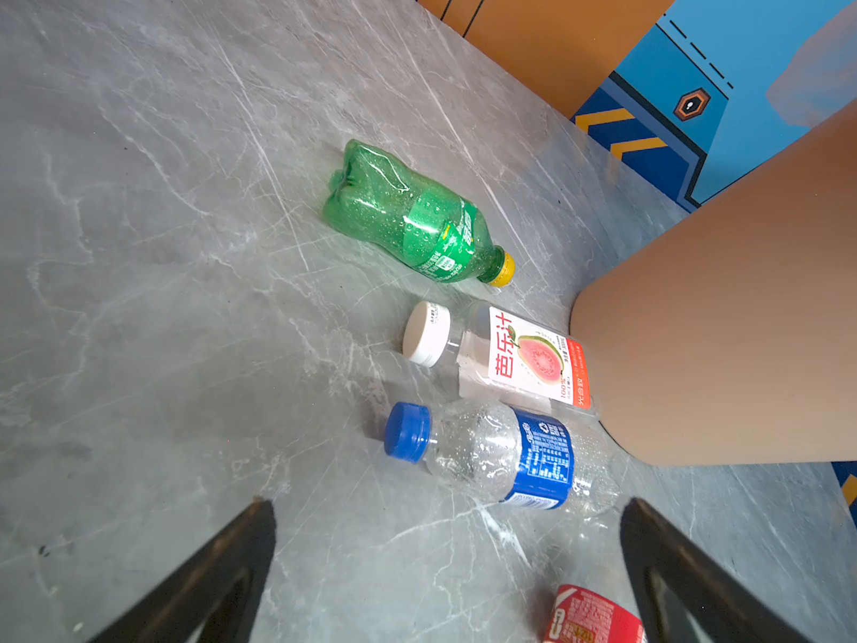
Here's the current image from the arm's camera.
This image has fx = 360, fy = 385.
If the yellow cap @ (506, 273) is ranked as less distant from the camera than the blue cap @ (406, 436), is that ranking correct or wrong? Answer: wrong
On a round trip from its current spot to the yellow cap @ (506, 273) and back, does the gripper's return leg head left in the camera view? Answer: yes
If a photographer sorted just the blue cap @ (406, 436) and the yellow cap @ (506, 273) into near and far layers, would the blue cap @ (406, 436) go in the background or the foreground? Answer: the foreground
